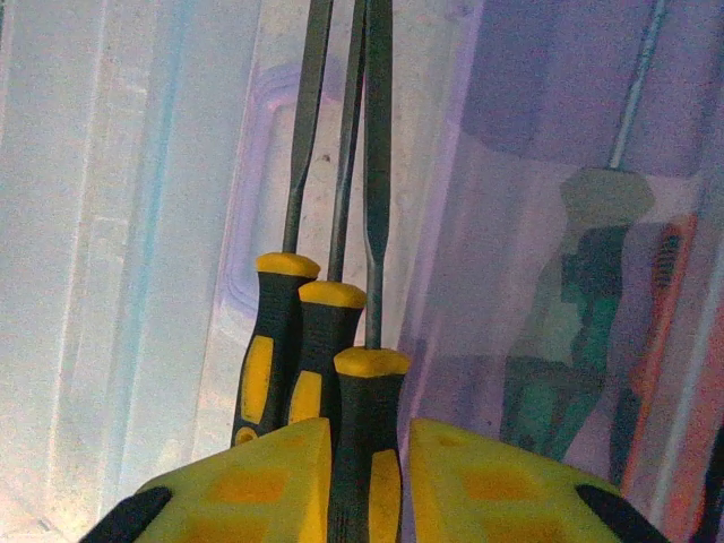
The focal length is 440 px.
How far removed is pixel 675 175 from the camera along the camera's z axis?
0.135 metres

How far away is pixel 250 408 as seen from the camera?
115 mm

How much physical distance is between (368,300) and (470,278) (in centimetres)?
8.1

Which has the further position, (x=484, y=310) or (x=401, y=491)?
(x=484, y=310)

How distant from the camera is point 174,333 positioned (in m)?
0.266

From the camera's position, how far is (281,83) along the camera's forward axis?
0.226 metres

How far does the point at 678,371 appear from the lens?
124mm

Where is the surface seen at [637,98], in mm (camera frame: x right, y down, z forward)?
(89, -58, 143)

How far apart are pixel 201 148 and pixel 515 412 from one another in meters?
0.216

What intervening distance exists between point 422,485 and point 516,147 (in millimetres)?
134

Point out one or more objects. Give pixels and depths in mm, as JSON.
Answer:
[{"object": "black-and-yellow screwdriver", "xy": [368, 453], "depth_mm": 99}]

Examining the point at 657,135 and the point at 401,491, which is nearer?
the point at 401,491

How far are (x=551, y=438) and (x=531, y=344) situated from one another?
0.098 feet

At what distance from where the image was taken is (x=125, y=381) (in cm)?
29.1

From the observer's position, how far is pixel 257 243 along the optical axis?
9.13 inches

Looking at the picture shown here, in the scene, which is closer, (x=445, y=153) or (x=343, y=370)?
(x=343, y=370)

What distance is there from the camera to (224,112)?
0.806 feet

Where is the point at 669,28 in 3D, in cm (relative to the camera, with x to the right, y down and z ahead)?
(9.7, -7.9, 14.0)
